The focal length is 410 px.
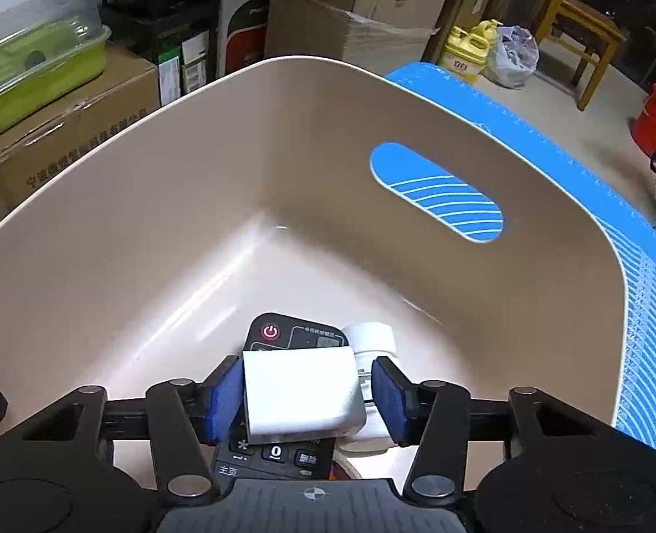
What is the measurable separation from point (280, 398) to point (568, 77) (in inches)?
89.58

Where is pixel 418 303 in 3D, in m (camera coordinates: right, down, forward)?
(0.057, 0.023, 0.255)

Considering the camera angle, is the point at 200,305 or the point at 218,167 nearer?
the point at 218,167

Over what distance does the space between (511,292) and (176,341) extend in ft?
0.612

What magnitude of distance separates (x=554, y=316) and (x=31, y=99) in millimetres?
826

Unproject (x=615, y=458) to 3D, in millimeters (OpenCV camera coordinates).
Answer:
(52, 34, 55)

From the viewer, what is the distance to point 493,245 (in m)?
0.208

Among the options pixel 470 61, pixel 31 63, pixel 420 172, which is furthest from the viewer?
pixel 470 61

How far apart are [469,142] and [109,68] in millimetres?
813

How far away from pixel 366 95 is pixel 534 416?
16.9 centimetres

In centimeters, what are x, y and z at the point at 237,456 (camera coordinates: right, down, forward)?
(-3.6, 7.7, 15.3)

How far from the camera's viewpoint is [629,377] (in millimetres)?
262

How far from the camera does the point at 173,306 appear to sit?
8.69 inches

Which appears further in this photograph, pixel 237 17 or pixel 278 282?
pixel 237 17

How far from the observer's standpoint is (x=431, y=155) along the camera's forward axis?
0.657ft

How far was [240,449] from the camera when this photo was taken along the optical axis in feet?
0.506

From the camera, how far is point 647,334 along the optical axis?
0.952 ft

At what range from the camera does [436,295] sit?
9.70 inches

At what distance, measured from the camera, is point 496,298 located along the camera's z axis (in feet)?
0.726

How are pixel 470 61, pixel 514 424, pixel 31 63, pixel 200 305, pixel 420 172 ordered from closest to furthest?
pixel 514 424, pixel 200 305, pixel 420 172, pixel 31 63, pixel 470 61

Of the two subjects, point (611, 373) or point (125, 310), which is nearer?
point (611, 373)

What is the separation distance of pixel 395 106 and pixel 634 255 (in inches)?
13.01

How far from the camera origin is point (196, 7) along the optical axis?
2.452 feet
